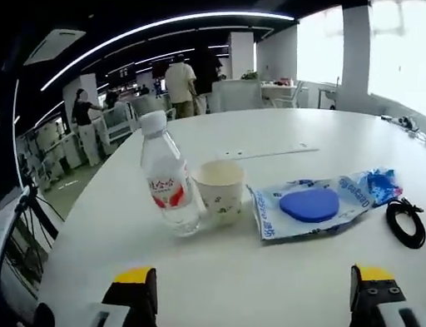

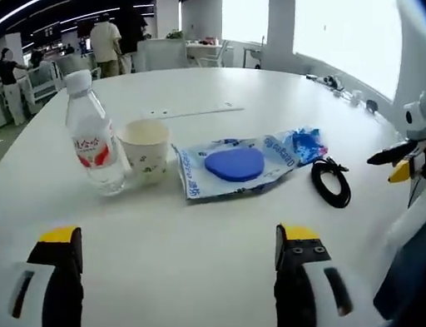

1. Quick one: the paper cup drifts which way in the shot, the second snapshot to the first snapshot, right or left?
right
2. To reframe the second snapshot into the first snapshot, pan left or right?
left
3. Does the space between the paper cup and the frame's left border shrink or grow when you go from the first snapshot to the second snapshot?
shrink
